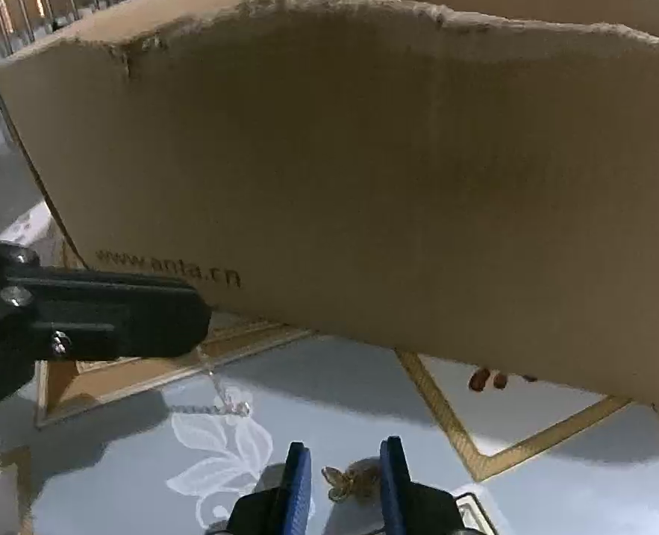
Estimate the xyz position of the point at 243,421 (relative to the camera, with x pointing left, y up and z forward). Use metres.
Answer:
(0.029, -0.051, 0.147)

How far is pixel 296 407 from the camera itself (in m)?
0.149

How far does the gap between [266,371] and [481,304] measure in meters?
0.079

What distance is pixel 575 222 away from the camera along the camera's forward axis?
0.101 metres

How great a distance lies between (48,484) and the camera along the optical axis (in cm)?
13.2

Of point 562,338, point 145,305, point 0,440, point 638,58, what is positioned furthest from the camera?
point 0,440

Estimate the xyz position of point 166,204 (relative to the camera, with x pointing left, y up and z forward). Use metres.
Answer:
(0.053, 0.022, 0.144)

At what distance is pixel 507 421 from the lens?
0.444 feet

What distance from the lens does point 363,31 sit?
88 mm

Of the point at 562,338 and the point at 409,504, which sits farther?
the point at 562,338

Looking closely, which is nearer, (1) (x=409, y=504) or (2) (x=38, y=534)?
(1) (x=409, y=504)

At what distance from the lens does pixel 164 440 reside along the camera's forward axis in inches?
5.66

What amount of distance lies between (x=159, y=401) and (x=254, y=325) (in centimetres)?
4.8

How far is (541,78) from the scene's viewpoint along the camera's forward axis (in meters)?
0.082

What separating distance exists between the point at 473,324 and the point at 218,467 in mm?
94

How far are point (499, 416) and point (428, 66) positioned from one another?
109 millimetres

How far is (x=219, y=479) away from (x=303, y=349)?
0.057 metres

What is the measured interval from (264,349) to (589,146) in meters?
0.129

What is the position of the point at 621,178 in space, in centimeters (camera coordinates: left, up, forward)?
(-6.5, 2.3, 8.8)

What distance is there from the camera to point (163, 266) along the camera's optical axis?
0.170m

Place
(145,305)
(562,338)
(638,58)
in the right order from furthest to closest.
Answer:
1. (562,338)
2. (145,305)
3. (638,58)

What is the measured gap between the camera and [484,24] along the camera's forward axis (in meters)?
0.078

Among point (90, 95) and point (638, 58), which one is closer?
point (638, 58)
